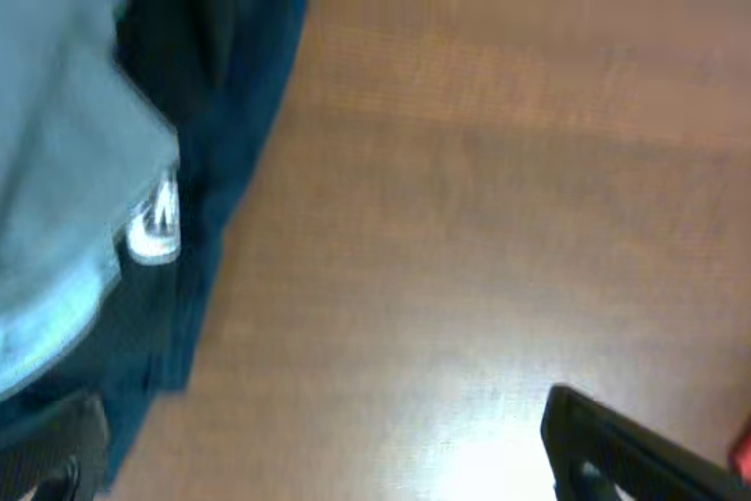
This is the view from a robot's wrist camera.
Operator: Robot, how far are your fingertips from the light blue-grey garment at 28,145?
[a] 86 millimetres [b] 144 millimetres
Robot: [a] 86 millimetres
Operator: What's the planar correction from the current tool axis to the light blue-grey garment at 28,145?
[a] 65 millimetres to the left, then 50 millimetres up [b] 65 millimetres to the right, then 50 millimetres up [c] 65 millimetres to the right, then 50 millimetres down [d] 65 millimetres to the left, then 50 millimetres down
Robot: [a] 65 millimetres to the left, then 50 millimetres up
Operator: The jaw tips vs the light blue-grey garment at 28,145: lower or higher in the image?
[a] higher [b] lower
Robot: [b] lower
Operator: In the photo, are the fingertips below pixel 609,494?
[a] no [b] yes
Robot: [a] no
